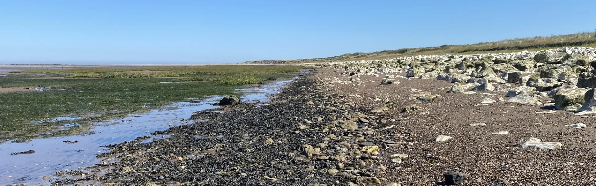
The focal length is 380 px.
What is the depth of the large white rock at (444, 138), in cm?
657.4
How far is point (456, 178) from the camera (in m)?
4.363
